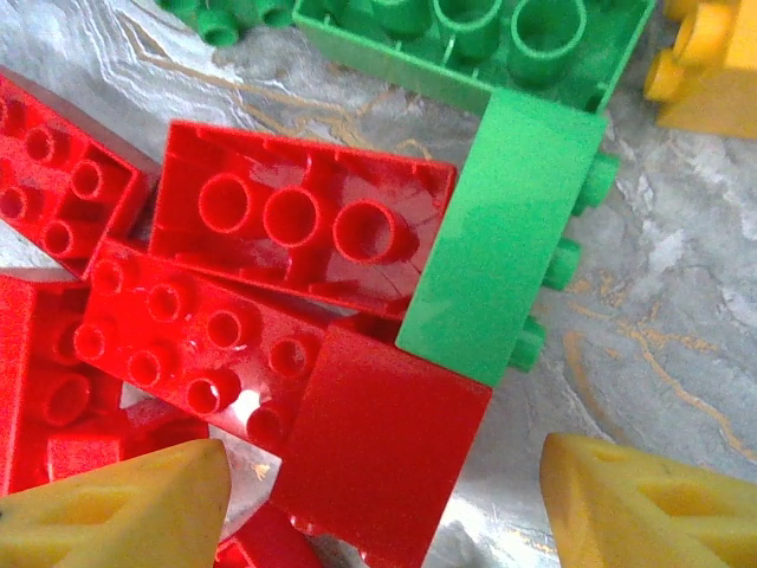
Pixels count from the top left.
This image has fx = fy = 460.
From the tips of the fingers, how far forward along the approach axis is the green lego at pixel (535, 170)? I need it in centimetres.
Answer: Approximately 0.7 cm.
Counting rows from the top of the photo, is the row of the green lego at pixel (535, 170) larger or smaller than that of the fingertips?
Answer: The row number is smaller for the green lego at pixel (535, 170).
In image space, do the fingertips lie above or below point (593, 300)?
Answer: The fingertips appear below point (593, 300) in the camera image.
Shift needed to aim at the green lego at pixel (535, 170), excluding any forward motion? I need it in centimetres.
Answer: Move 2.4 cm to the right and 5.6 cm up.
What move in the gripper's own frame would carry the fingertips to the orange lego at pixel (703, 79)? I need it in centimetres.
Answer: That's 5.4 cm to the right, 7.0 cm up and 1.5 cm forward.
